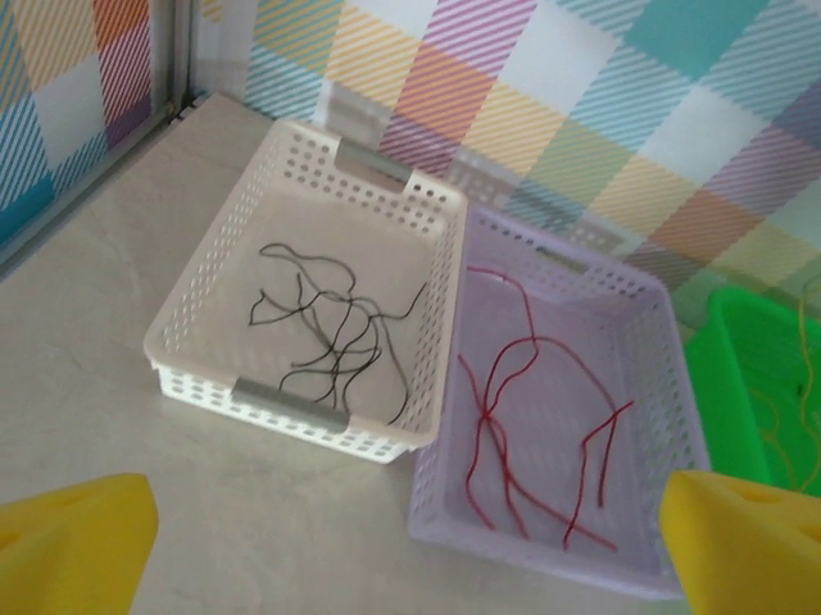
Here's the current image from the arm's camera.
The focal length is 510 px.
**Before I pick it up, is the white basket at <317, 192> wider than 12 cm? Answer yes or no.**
Yes.

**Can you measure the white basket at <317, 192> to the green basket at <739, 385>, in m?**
0.476 m.

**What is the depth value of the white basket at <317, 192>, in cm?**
55.1 cm.

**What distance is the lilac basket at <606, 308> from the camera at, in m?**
0.609 m.

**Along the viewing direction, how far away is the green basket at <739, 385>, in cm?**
49.6 cm.

